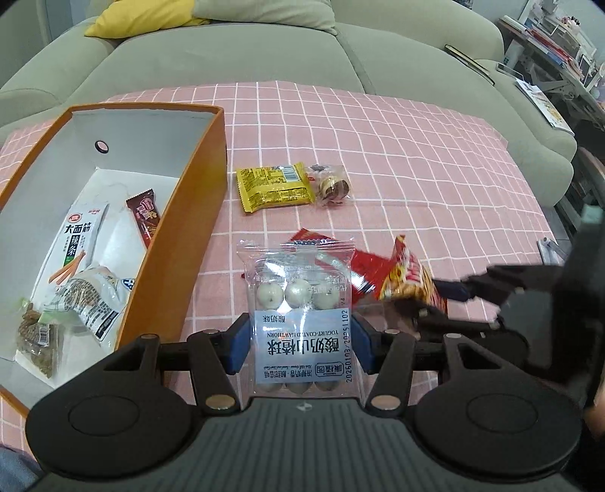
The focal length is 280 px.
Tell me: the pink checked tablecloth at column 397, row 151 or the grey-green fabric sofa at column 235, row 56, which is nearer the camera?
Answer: The pink checked tablecloth.
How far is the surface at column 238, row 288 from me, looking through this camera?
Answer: 10.5 inches.
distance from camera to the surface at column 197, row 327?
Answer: 9.5 inches.
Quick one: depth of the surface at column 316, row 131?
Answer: 15.7 inches.
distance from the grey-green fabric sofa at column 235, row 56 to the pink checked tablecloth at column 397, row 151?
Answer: 16.2 inches.
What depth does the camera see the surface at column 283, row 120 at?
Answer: 15.8 inches.
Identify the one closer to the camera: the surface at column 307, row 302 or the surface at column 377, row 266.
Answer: The surface at column 307, row 302.
